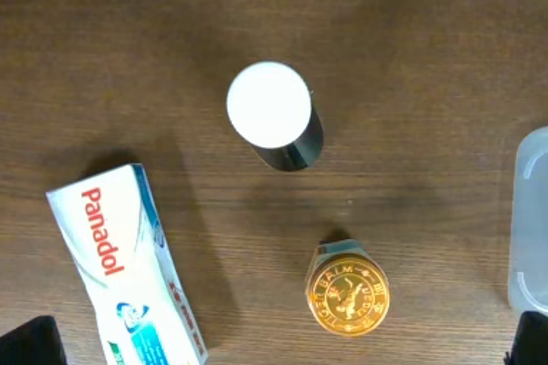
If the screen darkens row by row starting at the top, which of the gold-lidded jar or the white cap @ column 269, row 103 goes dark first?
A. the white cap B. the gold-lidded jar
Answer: A.
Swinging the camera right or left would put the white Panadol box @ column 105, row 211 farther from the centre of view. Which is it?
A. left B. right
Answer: B.
